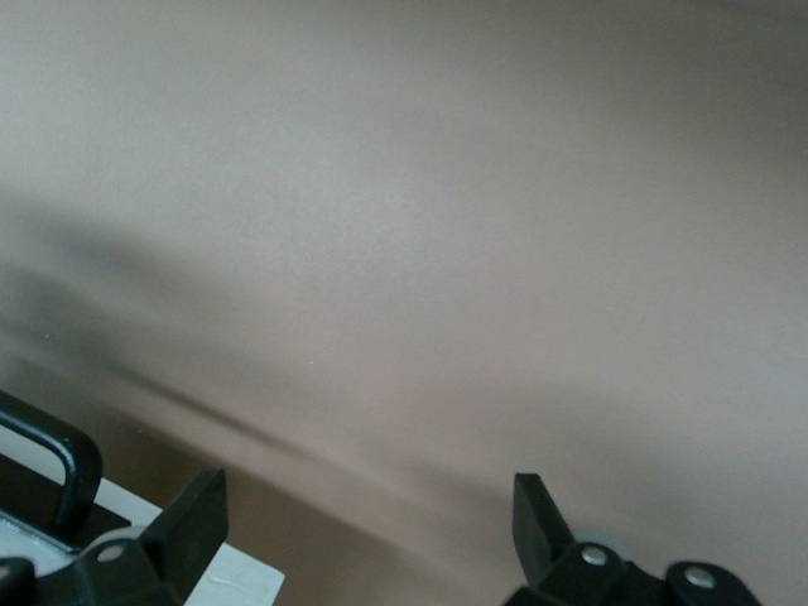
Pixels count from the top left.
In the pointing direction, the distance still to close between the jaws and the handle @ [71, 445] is 0.034 meters.
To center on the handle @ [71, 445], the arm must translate left.
